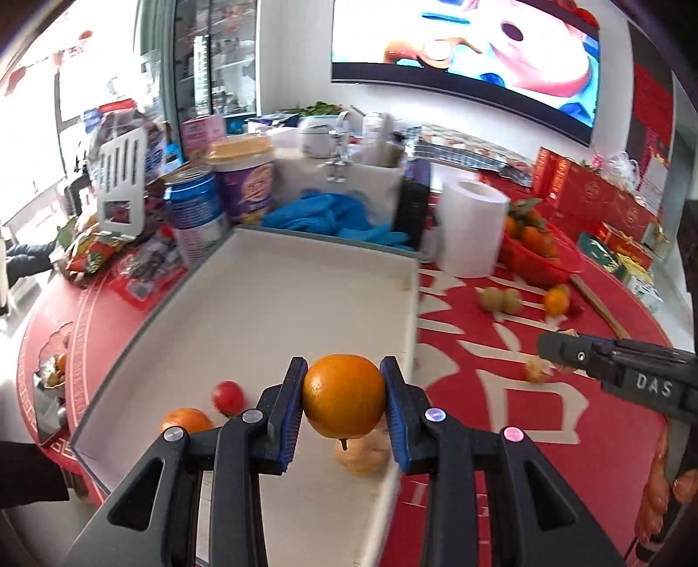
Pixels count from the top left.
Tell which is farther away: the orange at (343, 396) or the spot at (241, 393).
The spot at (241, 393) is the more distant one.

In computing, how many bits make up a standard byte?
Eight bits

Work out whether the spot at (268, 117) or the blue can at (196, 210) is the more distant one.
I think the spot at (268, 117).

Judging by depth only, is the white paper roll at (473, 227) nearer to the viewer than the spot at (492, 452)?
Nope

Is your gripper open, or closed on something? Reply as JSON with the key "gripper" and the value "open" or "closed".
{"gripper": "closed"}

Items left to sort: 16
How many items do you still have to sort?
There are 16 items left to sort.

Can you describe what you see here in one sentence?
An orange fruit is held between two gripper jaws above a white tray on a red table, with more fruit, containers and a paper roll around it and a large screen on the wall behind.

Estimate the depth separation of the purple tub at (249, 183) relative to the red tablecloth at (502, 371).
2.5 inches farther.

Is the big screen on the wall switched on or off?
Switched on

